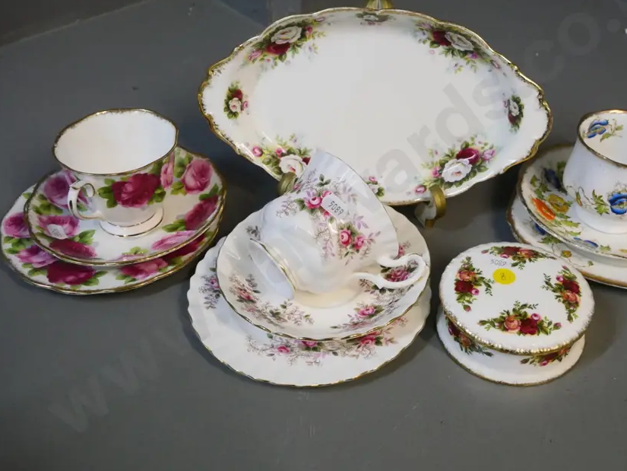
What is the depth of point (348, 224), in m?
0.447
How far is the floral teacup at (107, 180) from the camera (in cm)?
54.1
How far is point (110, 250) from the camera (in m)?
0.551
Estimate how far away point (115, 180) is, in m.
0.506
